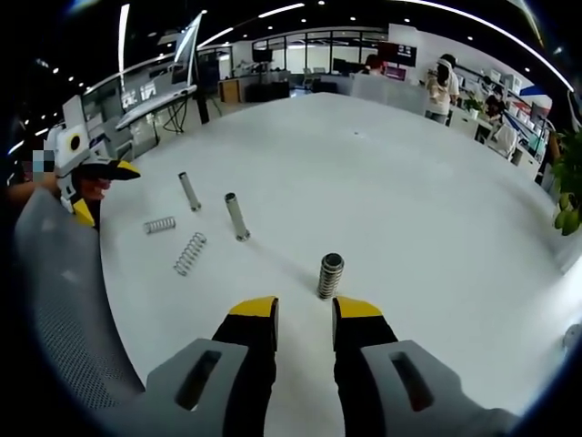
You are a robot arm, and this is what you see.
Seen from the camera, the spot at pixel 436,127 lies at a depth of sixty-one centimetres.
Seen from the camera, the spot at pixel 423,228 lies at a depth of twenty-two centimetres.
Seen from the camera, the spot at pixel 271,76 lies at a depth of four hundred eleven centimetres.
